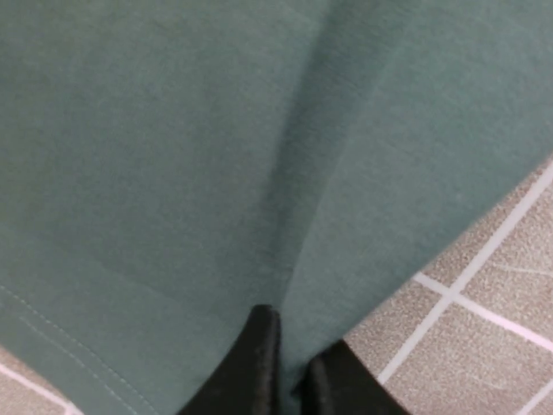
Say the depth of the point at (512, 386). No need to be exact.
147mm
Checking: how far is the stitched hem @ (23, 304) from my camera right now? No need to be exact.
163mm
Please compare the point at (31, 298) and the point at (254, 275) and say which is nearer to the camera.
the point at (254, 275)
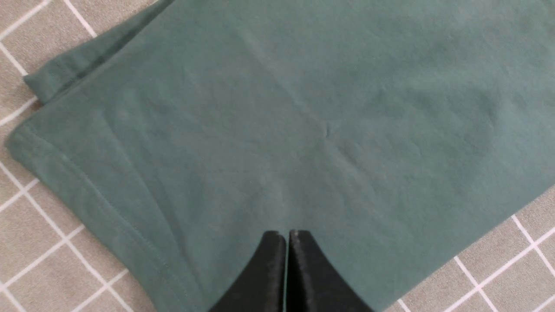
Say the depth of the point at (460, 89). No need to be exact.
250mm
Checking: how far is the point at (25, 112) from my camera right now? No need to be exact.
242mm
Please compare the flat green cloth @ (325, 108) and the point at (320, 298) and say which is nearer to the camera.
the point at (320, 298)
